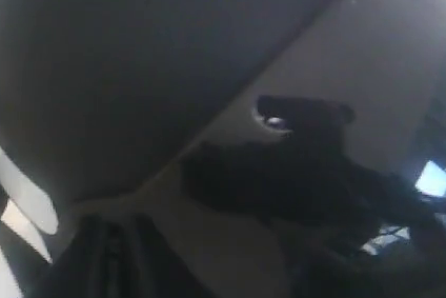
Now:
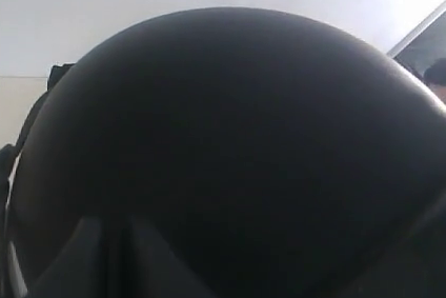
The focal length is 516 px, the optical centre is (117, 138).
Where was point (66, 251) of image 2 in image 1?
on the gripper
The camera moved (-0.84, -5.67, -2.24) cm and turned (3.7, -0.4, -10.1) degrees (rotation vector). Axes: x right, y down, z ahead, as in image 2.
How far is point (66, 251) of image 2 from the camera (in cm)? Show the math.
Match in image 1: it moves with the camera, so can't triangulate
Depth by eye ≈ 9.6 cm
